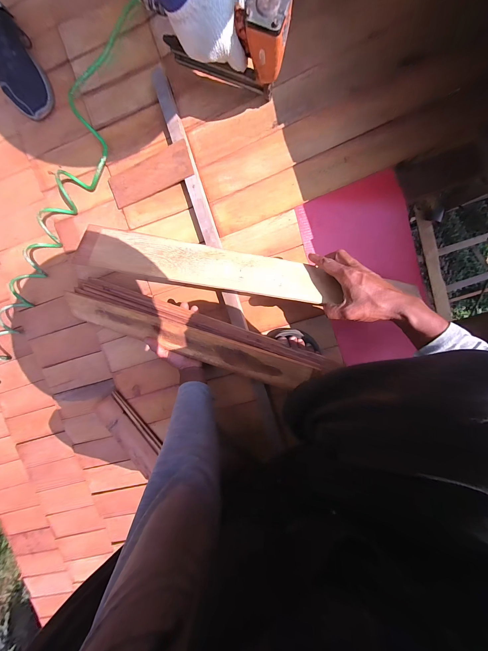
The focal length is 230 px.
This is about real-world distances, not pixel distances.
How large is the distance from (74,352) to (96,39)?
0.777 meters

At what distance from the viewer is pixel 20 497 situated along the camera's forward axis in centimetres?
75.1

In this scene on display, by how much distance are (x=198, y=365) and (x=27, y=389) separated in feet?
1.901

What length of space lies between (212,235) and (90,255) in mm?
261

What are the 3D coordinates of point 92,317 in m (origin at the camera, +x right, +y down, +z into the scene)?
(-0.377, -0.019, 0.570)

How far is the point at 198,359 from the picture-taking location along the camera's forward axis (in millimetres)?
521

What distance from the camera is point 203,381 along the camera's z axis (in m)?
0.547

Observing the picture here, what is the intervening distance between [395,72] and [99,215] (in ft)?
2.336

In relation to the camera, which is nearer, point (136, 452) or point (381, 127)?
point (381, 127)

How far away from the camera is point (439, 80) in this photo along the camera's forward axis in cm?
43.2

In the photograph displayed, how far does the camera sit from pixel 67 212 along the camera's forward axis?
583mm

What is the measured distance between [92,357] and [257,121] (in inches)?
28.24

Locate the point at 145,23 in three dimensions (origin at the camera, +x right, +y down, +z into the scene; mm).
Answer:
(-220, -673, 512)

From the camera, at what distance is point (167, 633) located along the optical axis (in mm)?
195

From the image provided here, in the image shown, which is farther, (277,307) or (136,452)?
(136,452)

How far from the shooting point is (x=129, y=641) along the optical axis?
0.186 meters

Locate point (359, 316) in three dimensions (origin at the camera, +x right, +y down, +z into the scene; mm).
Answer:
(175, -14, 348)

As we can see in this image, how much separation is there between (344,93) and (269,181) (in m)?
0.221

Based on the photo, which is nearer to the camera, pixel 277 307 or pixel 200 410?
pixel 200 410

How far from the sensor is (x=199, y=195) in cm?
52.2

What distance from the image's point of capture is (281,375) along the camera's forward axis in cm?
45.2
